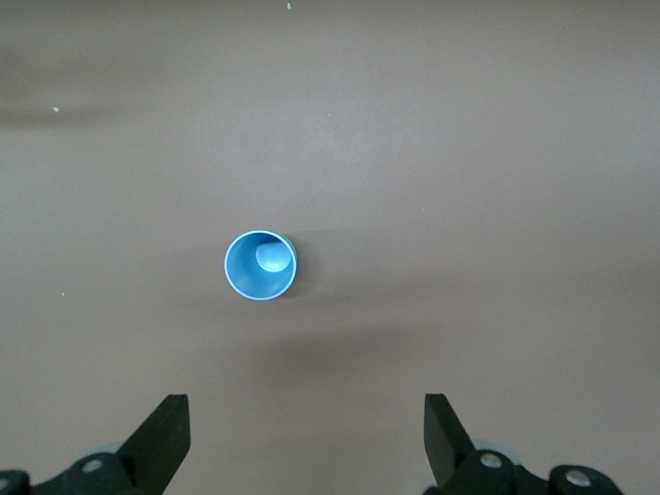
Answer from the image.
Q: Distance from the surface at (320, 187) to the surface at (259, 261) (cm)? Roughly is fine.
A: 13 centimeters
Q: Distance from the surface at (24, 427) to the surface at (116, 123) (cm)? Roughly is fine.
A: 46 centimeters
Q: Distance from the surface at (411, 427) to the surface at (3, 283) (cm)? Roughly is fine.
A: 61 centimeters
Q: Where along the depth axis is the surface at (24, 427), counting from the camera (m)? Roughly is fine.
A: 0.58 meters
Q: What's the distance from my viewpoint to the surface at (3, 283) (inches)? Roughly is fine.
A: 22 inches
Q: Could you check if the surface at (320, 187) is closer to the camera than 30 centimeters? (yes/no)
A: no
